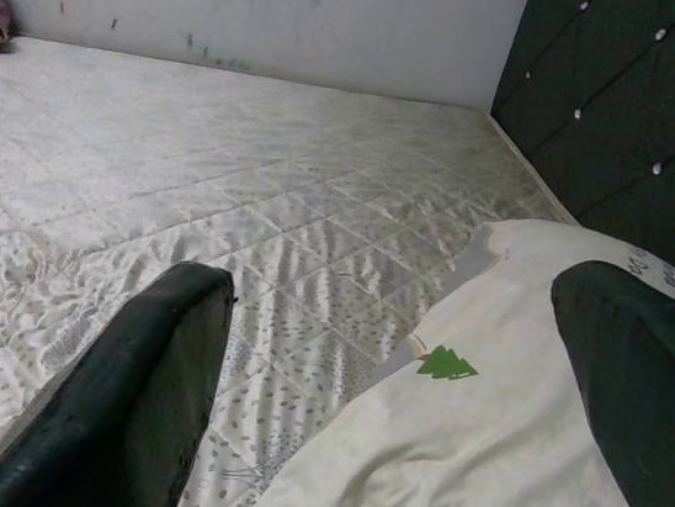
Would you say pixel (604,51) sits under 0.5 m away from the camera?
no
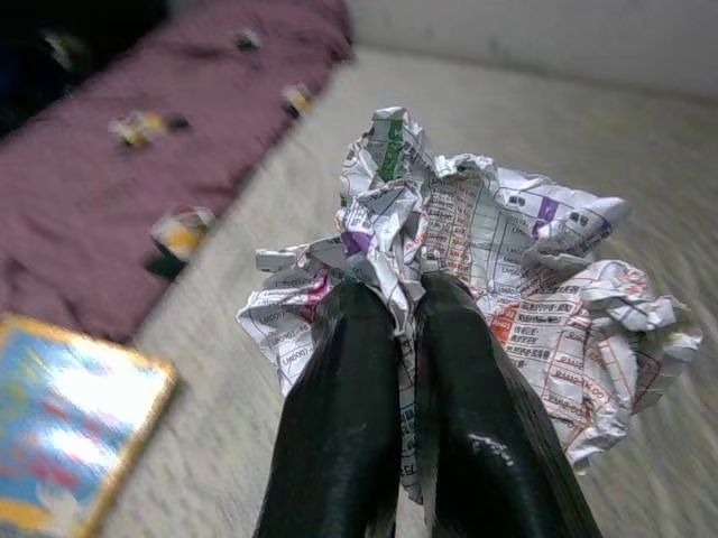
Would you say pixel (370,154) sits under 0.2 m away from the camera?
yes
